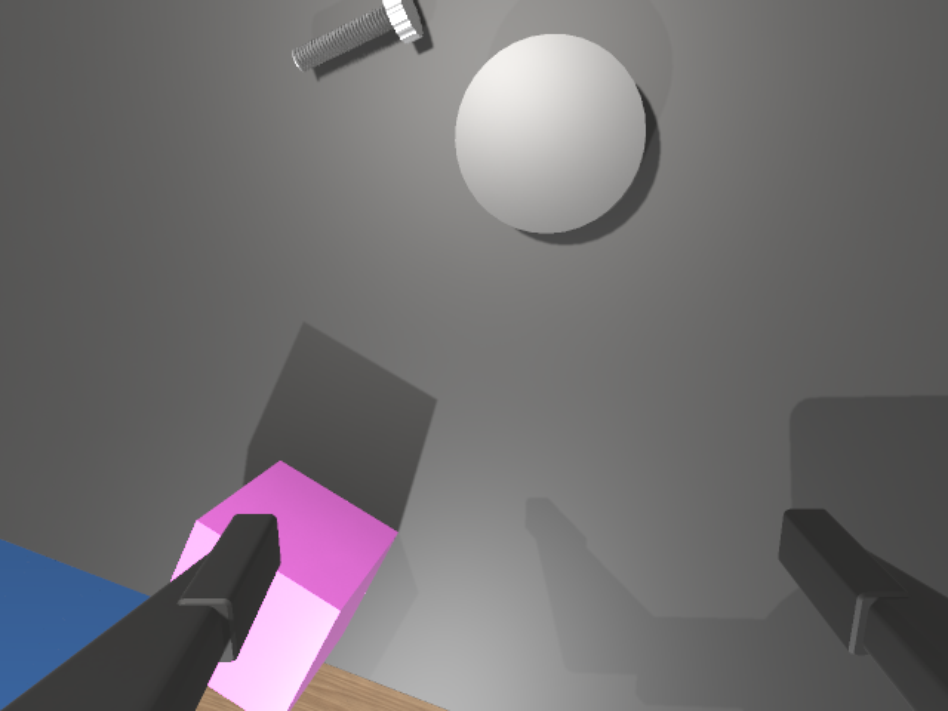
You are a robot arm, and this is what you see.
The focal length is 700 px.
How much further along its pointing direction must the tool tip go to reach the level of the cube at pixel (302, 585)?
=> About 3.5 inches.
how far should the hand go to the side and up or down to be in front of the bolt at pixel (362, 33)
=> Left by 1.8 inches, up by 4.0 inches.
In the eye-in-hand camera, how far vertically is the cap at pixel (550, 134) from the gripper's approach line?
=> Up by 2.8 inches.
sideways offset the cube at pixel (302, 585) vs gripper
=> Left by 2.5 inches.
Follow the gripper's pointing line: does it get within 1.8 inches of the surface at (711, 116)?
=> No.
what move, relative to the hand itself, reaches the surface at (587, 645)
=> Right by 1.3 inches, down by 4.6 inches, forward by 4.7 inches.
